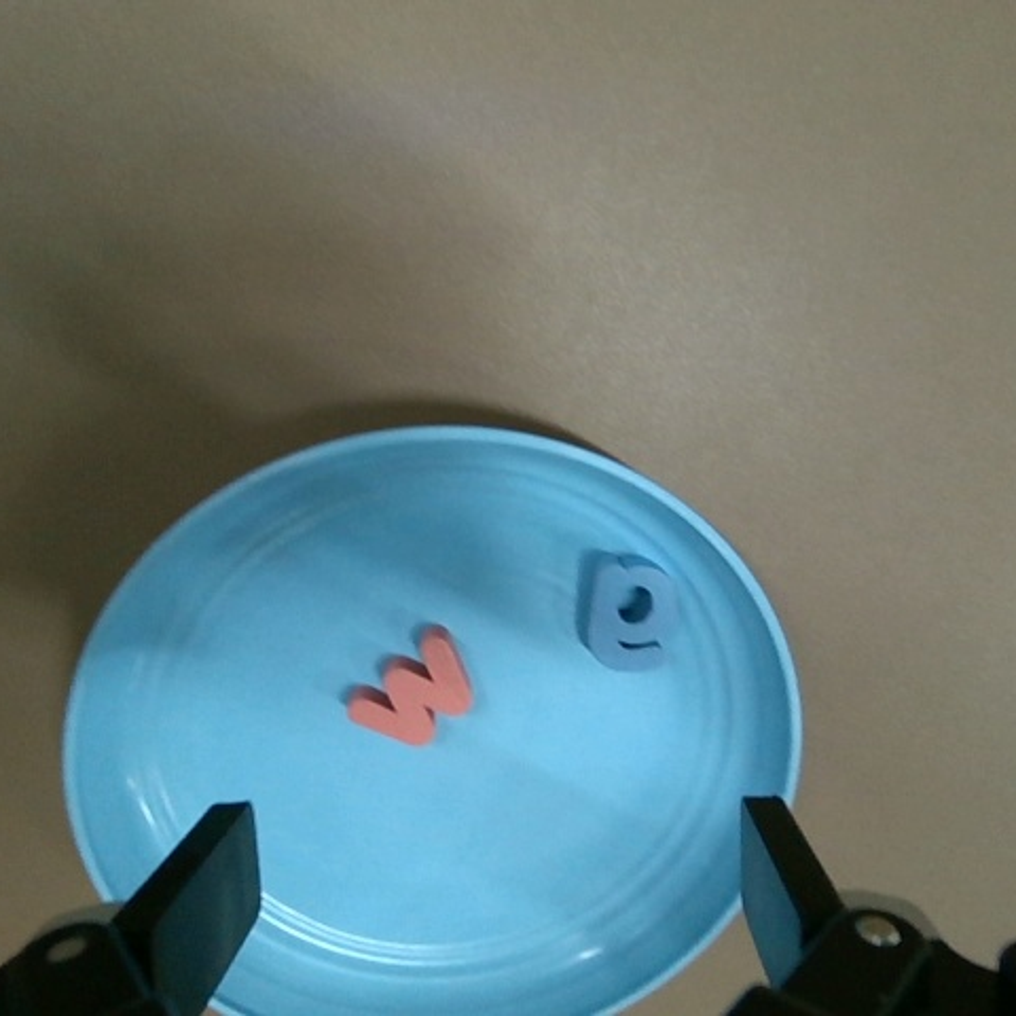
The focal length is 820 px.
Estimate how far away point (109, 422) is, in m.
0.206
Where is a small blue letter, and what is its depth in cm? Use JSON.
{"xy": [623, 612], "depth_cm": 23.1}
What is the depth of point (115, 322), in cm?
20.0
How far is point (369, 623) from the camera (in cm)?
22.6
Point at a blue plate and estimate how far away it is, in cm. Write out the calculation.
Location: (252, 591)
Edges: (66, 721), (801, 721)
Apparent span = 801 - 66 = 735 px
Physical span: about 19.1 cm
Distance from the camera = focal length * physical span / apparent span = 820 * 19.1 / 735 = 21.3 cm
